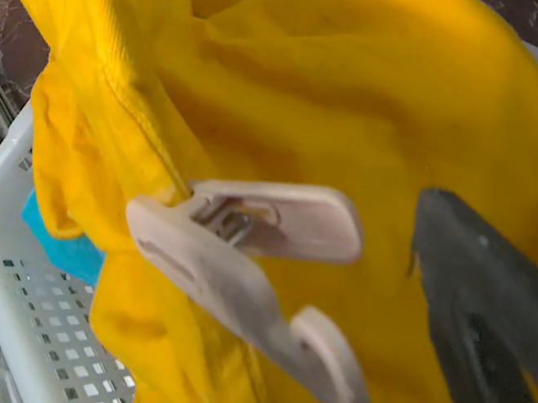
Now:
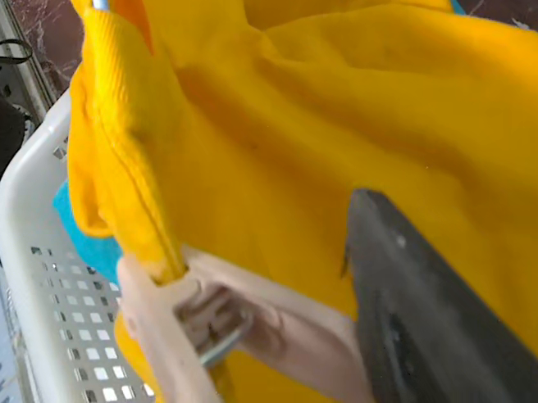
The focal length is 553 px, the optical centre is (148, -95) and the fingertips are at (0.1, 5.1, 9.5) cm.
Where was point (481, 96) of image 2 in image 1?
[406, 45]
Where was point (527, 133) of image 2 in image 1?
[447, 72]
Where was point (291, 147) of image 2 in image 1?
[242, 114]
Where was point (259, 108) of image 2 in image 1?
[209, 91]
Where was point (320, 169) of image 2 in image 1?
[271, 139]
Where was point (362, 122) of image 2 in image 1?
[305, 86]
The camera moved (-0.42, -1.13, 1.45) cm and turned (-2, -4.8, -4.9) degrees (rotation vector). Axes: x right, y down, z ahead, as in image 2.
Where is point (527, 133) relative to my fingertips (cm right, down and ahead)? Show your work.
In image 1: (447, 72)
Lens distortion: small
Corrected for the turn = (447, 72) rotated by (2, 4.8, 4.9) degrees = (491, 87)
Shift in y = 87 − 133 = -46 px
Pixels from centre = 87 − (-95) = 182 px
Depth = (focal length × move down − pixels from centre × move ahead) / shift = (553 × (-1.13) − 182 × 1.45) / (-46) = (-624.89 − 263.9) / (-46) = -888.79 / (-46) = 19.3 cm
Right of the camera ≈ 13.3 cm
Down from the camera ≈ 7.5 cm
Offset = (right, down, depth) − fingertips = (13.3, 7.5, 19.3) − (0.1, 5.1, 9.5) = (13.2, 2.4, 9.8) cm
Between the fingers? no
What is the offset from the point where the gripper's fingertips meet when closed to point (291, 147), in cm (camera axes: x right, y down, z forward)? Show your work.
In image 1: (242, 114)
Lens distortion: small
Corrected for the turn = (242, 114) rotated by (2, 4.8, 4.9) degrees = (271, 105)
Shift in y = 105 − 147 = -42 px
Pixels from centre = 105 − (-95) = 200 px
Depth = (focal length × move down − pixels from centre × move ahead) / shift = (553 × (-1.13) − 200 × 1.45) / (-42) = (-624.89 − 290) / (-42) = -914.89 / (-42) = 21.8 cm
Right of the camera ≈ 5.6 cm
Down from the camera ≈ 8.9 cm
Offset = (right, down, depth) − fingertips = (5.6, 8.9, 21.8) − (0.1, 5.1, 9.5) = (5.5, 3.8, 12.3) cm
Between the fingers? no
